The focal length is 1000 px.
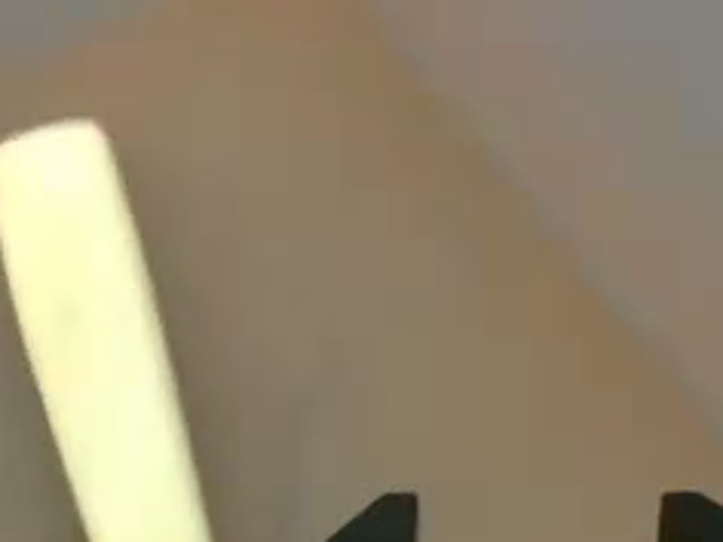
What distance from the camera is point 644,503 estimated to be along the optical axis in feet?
0.540

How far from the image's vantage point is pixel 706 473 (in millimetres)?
168

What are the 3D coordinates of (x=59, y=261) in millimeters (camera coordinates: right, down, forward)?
(-44, -1, 150)

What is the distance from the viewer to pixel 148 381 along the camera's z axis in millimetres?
146

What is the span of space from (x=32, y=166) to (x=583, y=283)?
0.311 feet

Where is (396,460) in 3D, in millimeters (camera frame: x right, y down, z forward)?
(6, 31, 161)

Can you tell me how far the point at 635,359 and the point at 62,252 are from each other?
9.8 centimetres

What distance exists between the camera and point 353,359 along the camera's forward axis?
0.166 m

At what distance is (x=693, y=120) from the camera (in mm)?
198

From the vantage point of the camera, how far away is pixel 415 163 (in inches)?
7.17

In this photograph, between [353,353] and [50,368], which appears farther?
[353,353]

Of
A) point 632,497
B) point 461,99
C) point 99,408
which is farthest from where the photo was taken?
point 461,99

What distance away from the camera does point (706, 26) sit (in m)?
0.208

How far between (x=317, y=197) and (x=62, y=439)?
61mm

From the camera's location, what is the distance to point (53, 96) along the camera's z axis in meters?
0.175

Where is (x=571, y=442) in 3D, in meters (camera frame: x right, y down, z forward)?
(0.036, 0.030, 0.167)

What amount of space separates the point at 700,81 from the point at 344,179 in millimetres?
80

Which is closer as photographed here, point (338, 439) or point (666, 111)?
point (338, 439)

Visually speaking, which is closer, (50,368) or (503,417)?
(50,368)

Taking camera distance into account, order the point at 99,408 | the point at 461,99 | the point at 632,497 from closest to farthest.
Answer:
the point at 99,408 < the point at 632,497 < the point at 461,99

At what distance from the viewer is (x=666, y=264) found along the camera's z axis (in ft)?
0.604

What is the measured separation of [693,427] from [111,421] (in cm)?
9.9

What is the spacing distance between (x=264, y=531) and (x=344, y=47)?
0.090 metres
